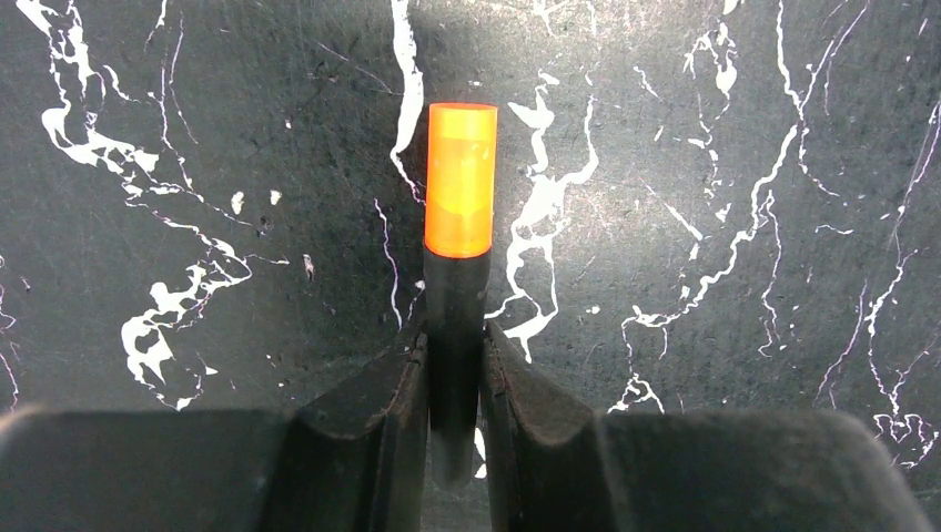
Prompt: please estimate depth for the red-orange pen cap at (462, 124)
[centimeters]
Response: Depth: 10.6 centimeters.

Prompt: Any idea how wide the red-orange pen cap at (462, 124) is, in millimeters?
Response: roughly 15 millimeters

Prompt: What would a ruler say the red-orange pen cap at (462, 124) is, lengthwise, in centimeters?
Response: Best guess, 3.5 centimeters.

